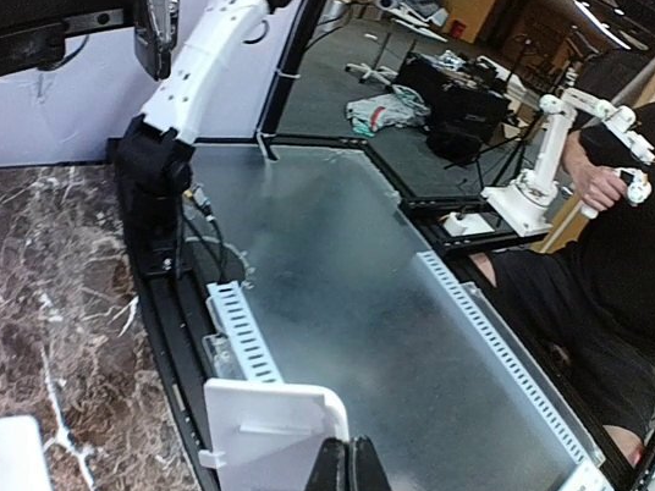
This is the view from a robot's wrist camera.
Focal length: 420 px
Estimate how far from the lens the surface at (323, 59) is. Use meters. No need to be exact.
~3.85m
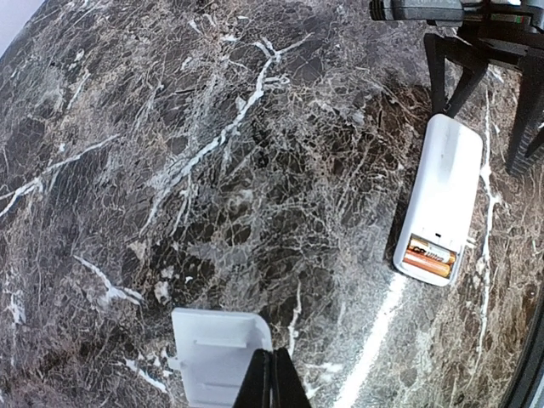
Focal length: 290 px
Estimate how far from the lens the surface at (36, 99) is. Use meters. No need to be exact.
~0.23m
